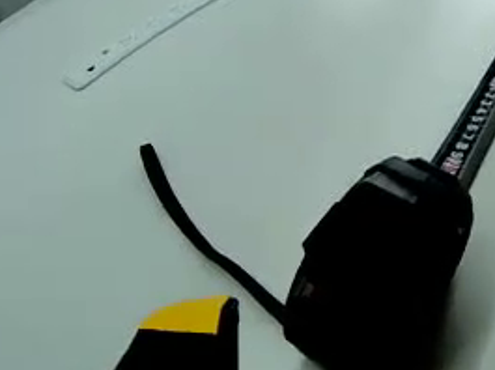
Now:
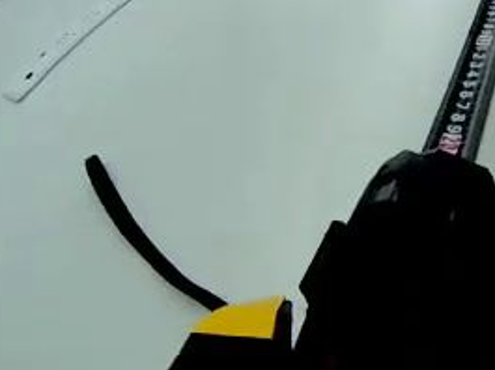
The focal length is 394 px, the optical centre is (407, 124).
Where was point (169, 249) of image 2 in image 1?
[206, 227]
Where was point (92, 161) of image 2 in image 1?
[146, 148]
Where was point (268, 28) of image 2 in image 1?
[315, 55]
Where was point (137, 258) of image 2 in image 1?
[177, 231]
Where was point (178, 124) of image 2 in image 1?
[228, 127]
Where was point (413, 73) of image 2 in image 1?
[437, 106]
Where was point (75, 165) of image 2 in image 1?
[130, 151]
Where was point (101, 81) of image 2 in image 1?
[161, 82]
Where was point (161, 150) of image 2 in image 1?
[211, 147]
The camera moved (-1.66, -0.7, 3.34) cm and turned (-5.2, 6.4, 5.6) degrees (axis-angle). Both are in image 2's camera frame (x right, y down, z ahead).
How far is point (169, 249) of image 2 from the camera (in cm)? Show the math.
Same point in image 1: (206, 227)
Lens distortion: too large to triangulate
Depth ≈ 15.9 cm
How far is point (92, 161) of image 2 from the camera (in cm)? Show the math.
Same point in image 1: (146, 148)
Lens distortion: too large to triangulate
Depth ≈ 18.1 cm
